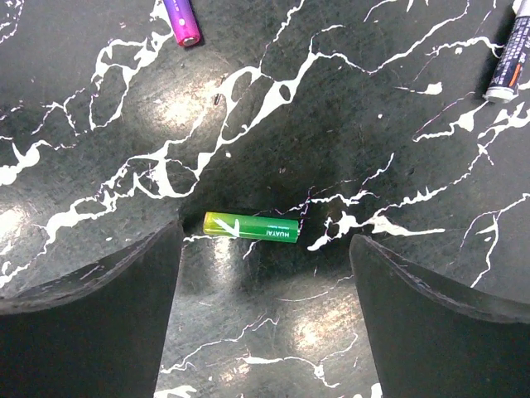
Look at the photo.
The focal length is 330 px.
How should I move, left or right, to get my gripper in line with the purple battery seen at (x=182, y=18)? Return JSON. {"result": "left"}
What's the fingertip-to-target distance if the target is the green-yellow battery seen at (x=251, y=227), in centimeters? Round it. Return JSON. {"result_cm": 1}
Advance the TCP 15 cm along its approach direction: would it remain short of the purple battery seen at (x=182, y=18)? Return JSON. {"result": false}
